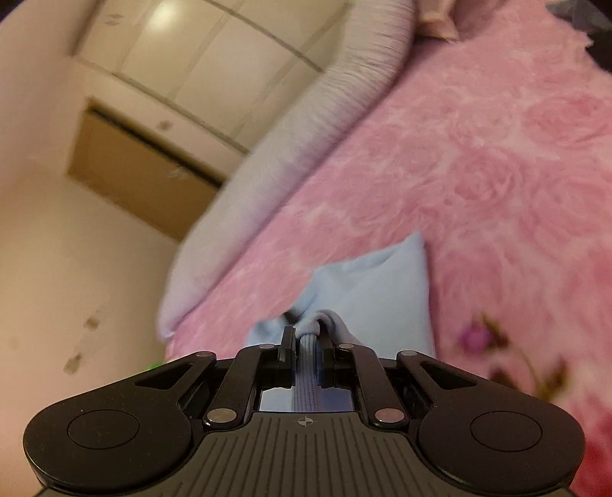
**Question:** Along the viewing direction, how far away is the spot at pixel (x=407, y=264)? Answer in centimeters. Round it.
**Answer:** about 31 centimeters

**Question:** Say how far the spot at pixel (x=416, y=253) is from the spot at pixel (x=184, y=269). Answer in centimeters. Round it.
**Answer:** about 105 centimeters

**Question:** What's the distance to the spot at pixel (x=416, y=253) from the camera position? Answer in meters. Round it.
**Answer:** about 0.31 meters

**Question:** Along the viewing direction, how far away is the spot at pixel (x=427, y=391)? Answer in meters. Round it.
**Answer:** about 0.06 meters

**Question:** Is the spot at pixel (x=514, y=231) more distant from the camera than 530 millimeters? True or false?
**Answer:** false

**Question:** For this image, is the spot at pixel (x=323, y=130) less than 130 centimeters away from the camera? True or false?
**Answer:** true

